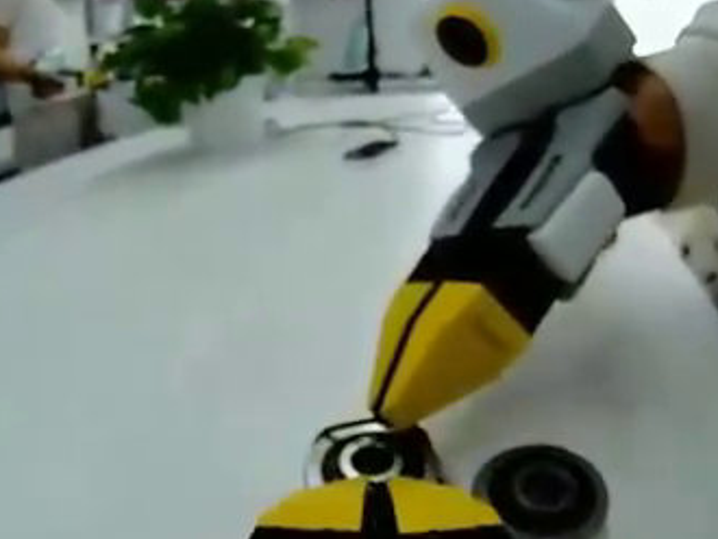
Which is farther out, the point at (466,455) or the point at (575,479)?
the point at (466,455)
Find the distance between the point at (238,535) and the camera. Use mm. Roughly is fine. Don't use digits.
one hundred twenty-seven millimetres
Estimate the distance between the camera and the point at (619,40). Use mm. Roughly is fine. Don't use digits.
one hundred forty millimetres
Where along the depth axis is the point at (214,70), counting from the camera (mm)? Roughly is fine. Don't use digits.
six hundred fifty-four millimetres
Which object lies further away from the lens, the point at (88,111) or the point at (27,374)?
the point at (88,111)
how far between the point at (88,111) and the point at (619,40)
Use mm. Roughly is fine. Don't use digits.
one thousand four hundred sixty-five millimetres
